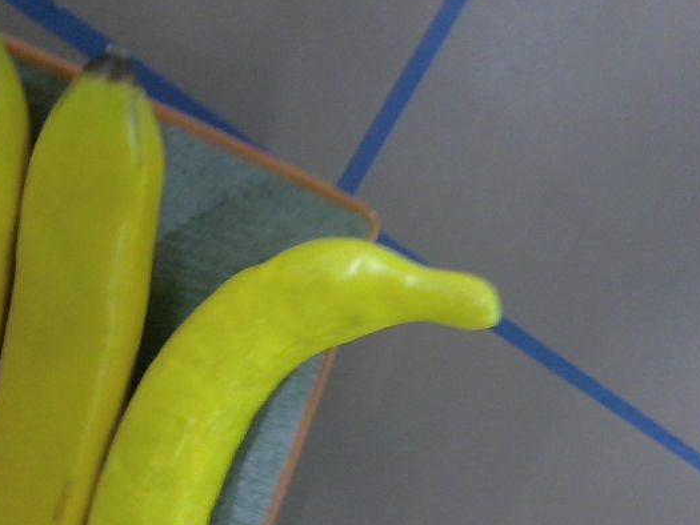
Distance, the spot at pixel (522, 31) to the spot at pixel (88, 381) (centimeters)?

25.0 cm

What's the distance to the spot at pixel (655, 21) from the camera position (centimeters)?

33.7 cm

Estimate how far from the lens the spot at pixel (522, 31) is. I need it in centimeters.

30.2 cm

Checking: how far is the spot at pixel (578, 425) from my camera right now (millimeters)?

354 mm

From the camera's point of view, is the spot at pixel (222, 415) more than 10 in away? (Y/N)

N

